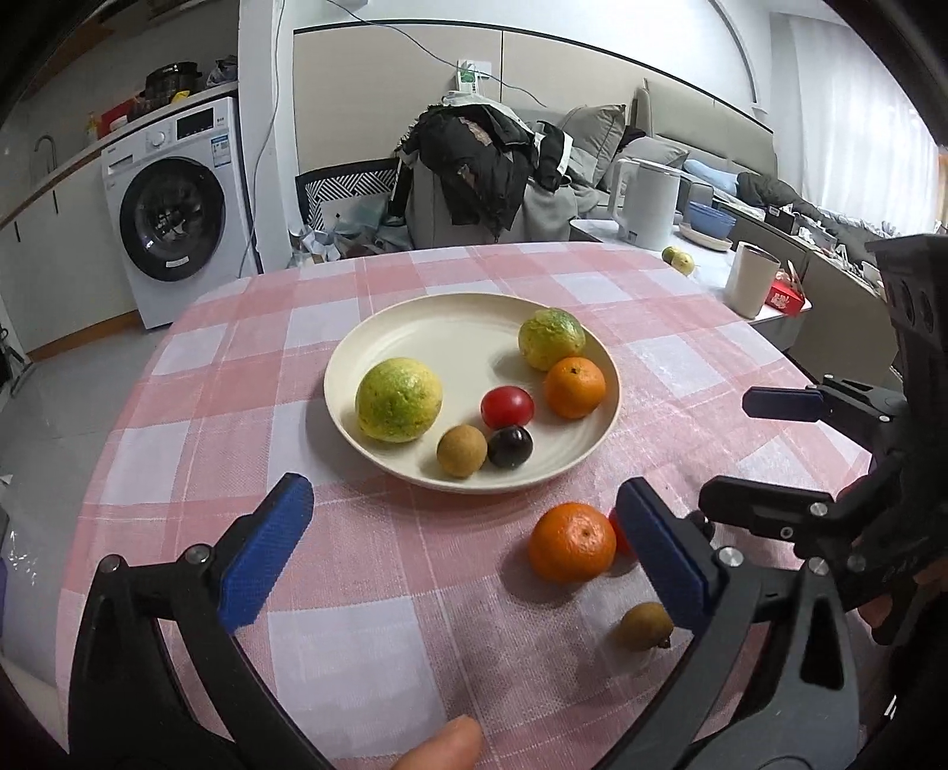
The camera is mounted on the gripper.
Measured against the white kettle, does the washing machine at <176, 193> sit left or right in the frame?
Left.
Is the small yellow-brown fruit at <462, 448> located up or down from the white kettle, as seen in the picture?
Down.
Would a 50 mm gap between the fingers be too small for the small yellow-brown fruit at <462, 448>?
No.
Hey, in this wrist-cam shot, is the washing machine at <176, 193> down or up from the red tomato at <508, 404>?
Up.
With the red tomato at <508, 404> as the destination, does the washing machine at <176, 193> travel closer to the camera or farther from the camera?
Closer.
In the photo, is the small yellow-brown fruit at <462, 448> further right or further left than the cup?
Left.
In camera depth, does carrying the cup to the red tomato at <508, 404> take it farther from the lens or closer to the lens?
Closer.
